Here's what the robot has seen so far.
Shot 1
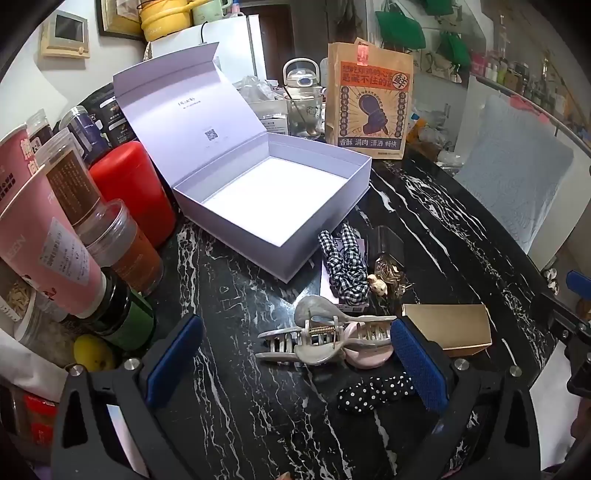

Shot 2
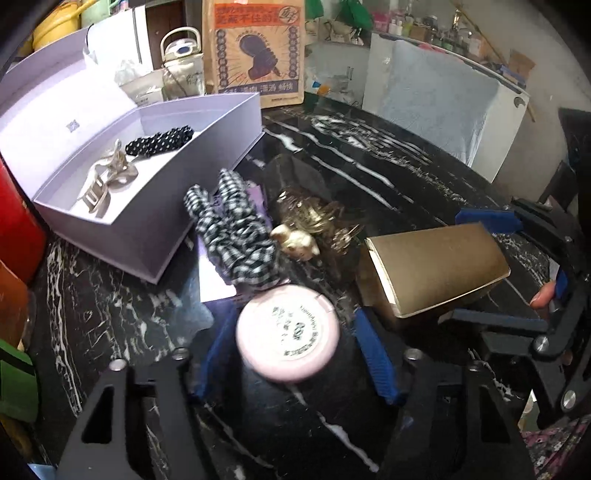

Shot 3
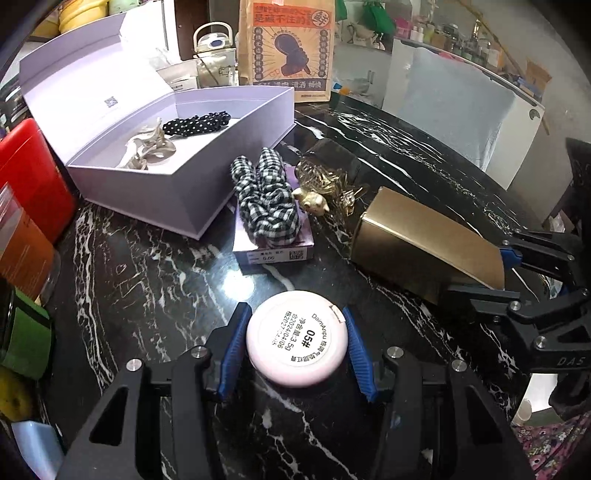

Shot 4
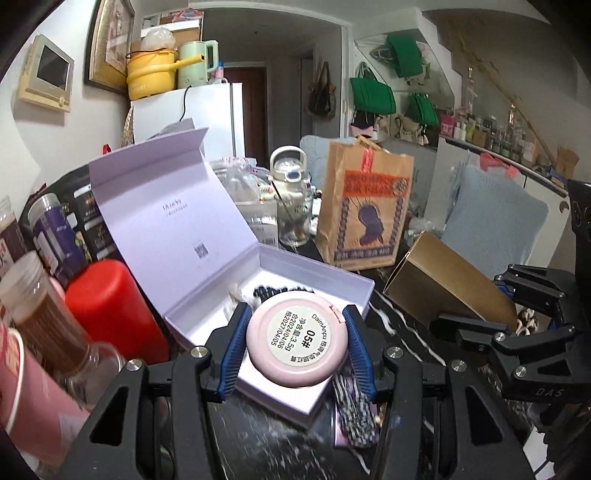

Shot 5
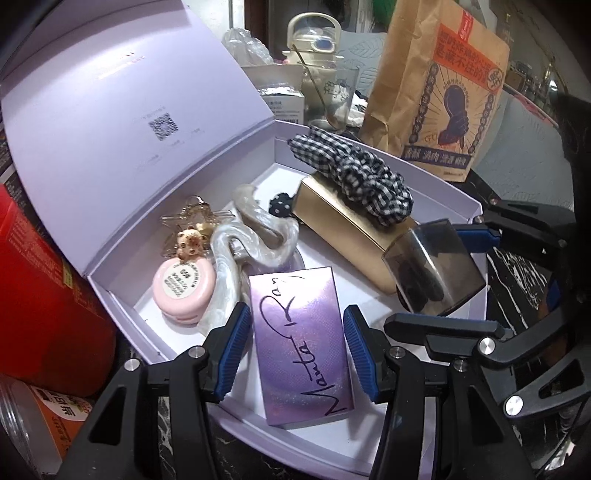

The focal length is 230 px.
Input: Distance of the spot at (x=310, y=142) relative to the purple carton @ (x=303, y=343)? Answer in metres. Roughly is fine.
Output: 0.12 m
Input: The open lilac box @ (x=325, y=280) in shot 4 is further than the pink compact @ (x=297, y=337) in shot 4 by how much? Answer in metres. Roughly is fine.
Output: 0.28 m
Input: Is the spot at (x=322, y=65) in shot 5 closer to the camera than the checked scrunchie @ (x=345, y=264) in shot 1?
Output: no
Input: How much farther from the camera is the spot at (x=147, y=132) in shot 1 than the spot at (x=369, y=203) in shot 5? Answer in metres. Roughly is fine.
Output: 0.14 m
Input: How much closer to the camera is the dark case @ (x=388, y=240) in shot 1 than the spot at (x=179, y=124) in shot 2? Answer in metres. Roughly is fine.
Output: 0.04 m
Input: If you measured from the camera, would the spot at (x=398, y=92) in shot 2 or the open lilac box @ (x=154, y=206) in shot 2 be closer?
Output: the open lilac box @ (x=154, y=206) in shot 2
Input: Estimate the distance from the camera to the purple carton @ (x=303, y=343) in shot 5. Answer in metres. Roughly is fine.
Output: 0.11 m
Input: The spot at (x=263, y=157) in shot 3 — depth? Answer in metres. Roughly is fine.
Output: 0.16 m
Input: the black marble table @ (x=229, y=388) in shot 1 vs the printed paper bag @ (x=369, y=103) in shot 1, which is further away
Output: the printed paper bag
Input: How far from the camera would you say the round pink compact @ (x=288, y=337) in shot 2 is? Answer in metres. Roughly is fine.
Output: 0.10 m
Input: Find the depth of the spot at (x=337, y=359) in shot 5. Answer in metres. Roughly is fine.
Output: 0.11 m
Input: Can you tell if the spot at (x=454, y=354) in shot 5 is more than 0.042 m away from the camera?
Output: yes
